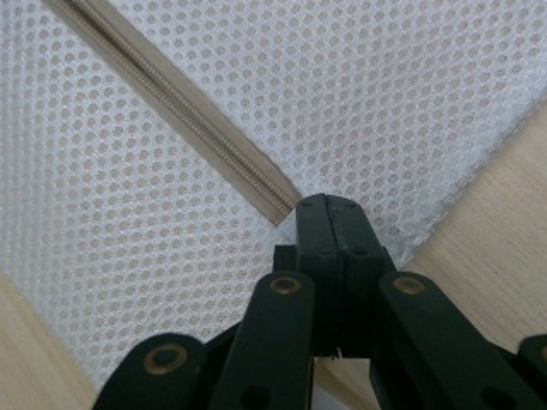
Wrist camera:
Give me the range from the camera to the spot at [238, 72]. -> Approx. 119 mm
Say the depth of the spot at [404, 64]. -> Approx. 110 mm
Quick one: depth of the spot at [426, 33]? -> Approx. 110 mm
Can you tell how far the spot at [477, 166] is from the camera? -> Approx. 104 mm
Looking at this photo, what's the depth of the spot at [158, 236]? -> Approx. 119 mm
